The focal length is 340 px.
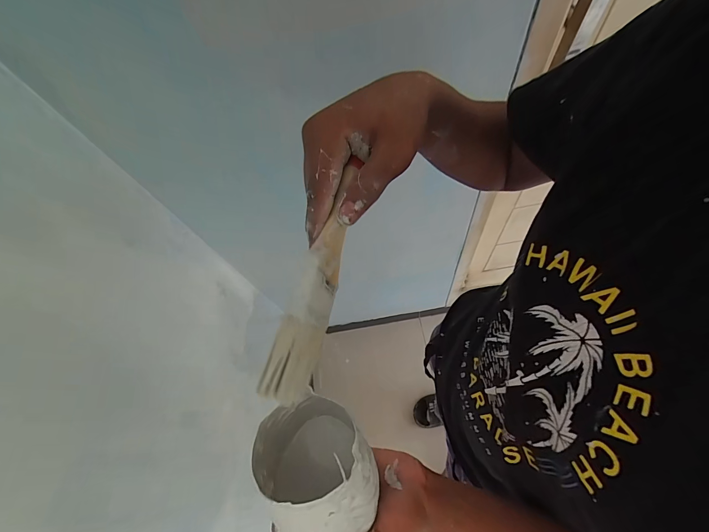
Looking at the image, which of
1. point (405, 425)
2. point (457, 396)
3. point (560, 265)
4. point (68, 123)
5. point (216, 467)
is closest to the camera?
point (560, 265)

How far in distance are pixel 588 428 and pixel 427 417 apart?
121.5 centimetres

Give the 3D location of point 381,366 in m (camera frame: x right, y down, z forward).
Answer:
(0.120, 0.451, 1.517)

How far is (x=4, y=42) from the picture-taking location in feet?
1.19

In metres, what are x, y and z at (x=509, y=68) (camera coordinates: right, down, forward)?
(0.217, -0.277, 0.474)

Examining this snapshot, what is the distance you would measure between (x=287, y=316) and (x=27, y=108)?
1.511 feet

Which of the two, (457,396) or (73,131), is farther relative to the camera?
(73,131)

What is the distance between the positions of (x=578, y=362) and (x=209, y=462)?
0.65m

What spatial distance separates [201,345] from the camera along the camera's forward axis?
2.246 ft

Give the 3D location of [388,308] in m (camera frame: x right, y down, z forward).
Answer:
(0.139, 0.172, 1.365)

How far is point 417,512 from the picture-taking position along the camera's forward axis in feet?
0.94

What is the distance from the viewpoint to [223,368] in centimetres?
74.3

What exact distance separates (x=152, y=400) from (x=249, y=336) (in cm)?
34.3

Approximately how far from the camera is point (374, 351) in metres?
1.51

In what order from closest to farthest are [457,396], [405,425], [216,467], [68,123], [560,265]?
[560,265]
[457,396]
[68,123]
[216,467]
[405,425]

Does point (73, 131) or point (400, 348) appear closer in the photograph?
point (73, 131)

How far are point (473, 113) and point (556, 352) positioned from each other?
245 millimetres

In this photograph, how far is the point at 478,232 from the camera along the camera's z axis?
0.90 metres

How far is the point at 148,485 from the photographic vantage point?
1.597 ft

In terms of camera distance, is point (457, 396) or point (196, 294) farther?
point (196, 294)

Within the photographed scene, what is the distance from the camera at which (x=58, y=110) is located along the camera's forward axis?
0.43m

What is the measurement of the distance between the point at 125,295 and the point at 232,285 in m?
0.35

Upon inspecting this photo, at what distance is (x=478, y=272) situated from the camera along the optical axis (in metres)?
1.36
